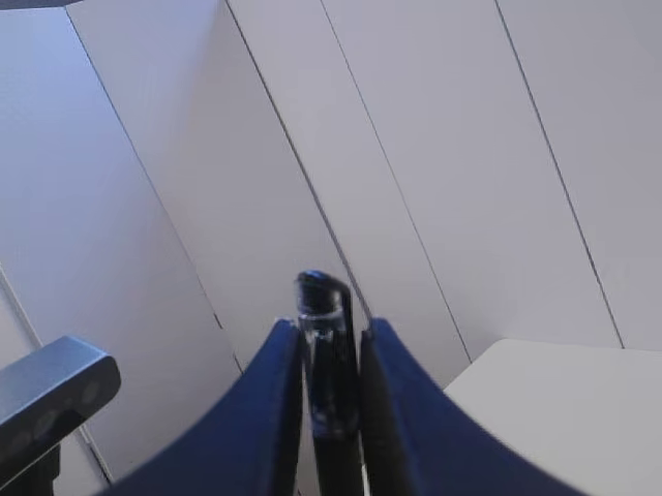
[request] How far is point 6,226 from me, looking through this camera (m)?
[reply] 1.09 m
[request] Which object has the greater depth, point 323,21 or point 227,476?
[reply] point 323,21
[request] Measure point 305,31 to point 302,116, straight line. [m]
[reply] 0.23 m
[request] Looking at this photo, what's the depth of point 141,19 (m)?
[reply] 1.29 m
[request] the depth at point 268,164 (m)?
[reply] 1.45 m
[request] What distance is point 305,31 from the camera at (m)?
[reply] 1.25 m
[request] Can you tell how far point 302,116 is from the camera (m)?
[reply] 1.41 m
